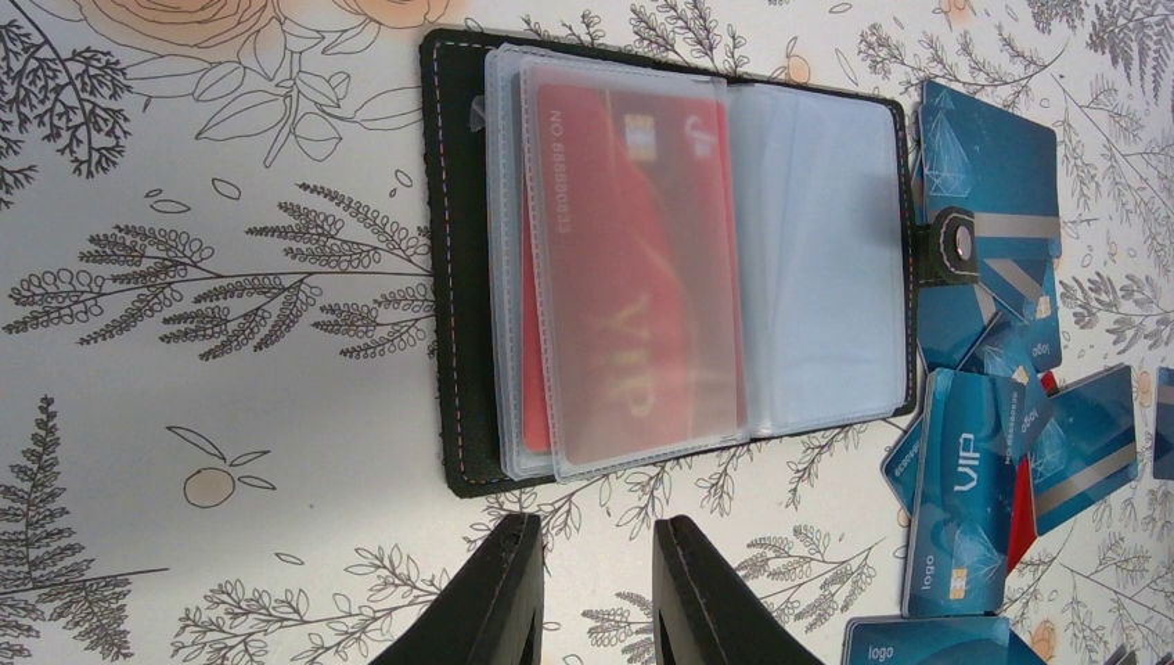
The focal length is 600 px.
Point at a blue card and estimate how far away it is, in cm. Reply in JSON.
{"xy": [960, 532], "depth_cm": 21.3}
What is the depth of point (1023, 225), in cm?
23.2
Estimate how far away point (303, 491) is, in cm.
12.3
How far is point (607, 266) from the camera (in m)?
0.14
